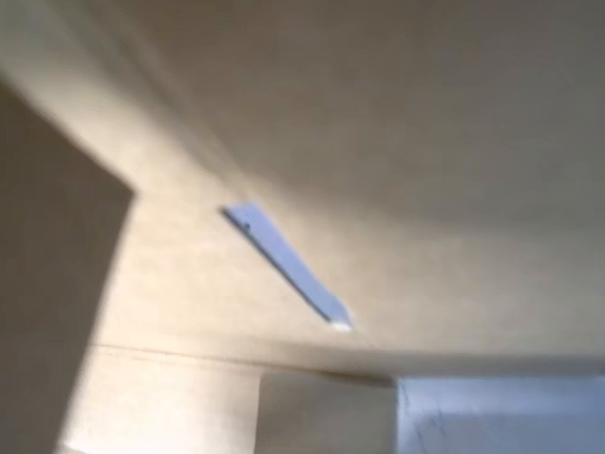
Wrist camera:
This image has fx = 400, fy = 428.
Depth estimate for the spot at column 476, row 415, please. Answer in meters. ~0.103 m.
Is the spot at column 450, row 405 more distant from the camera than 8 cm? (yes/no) Yes.
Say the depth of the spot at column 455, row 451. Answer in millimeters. ~102 mm.
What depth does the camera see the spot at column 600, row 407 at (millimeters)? ~97 mm.
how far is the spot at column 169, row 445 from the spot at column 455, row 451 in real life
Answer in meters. ~0.090 m.
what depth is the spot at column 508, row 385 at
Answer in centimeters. ~10.4 cm.
